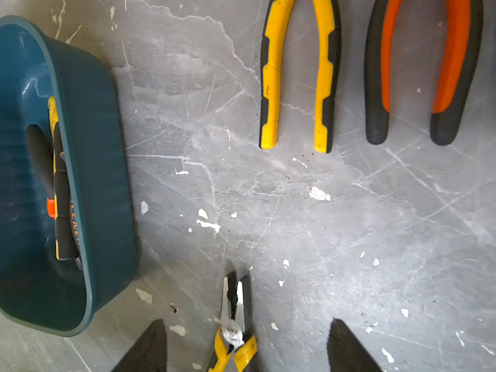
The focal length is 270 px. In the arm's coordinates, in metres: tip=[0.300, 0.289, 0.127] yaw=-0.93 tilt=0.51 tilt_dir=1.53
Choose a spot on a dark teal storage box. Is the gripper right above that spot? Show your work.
Dark teal storage box: pixel (103, 173)
Where the gripper would land: (307, 230)
Offset right in the picture ≈ -0.166 m
Offset up in the picture ≈ 0.034 m
Picture right, in the arm's axes = (cos(yaw), sin(yaw)) = (cos(-0.93), sin(-0.93)) = (0.598, -0.802)
Picture up, in the arm's axes = (-sin(yaw), cos(yaw)) = (0.802, 0.598)
Move = offset right × picture right + offset up × picture up = -0.166 × (0.598, -0.802) + 0.034 × (0.802, 0.598) = (-0.072, 0.153) m
Target = tip + move = (0.300, 0.289) + (-0.072, 0.153) = (0.228, 0.442) m
Length of the move = √((-0.072)² + 0.153²) = 0.169 m
Lined up (within 0.02 m)? 0.169 ≥ 0.02, so no
